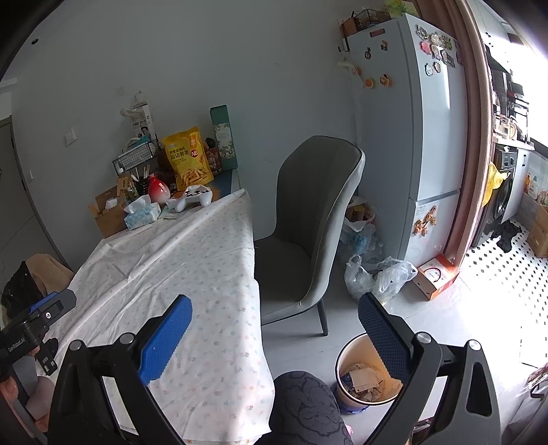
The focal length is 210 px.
What depth would a depth sensor at the camera report for the round waste bin at x=360, y=380, in millimeters? Number only. Answer: 582
How much distance separates the camera from the grey chair at x=308, y=219, in millimeters? Number only. Answer: 805
The fridge at x=411, y=119 — depth, in millimeters? Number only. Answer: 630
Report the depth value at pixel x=303, y=151. Report lengths in millimeters. Number only. Answer: 768
From this vantage point, how far off is pixel x=347, y=226, in millimeters? Number only. Answer: 1098
Work out which of pixel x=139, y=249 and pixel x=214, y=74 is closer to the camera. Answer: pixel x=139, y=249
Distance from camera to pixel x=236, y=167: does it exceed 2000 mm? Return a boolean. Answer: false
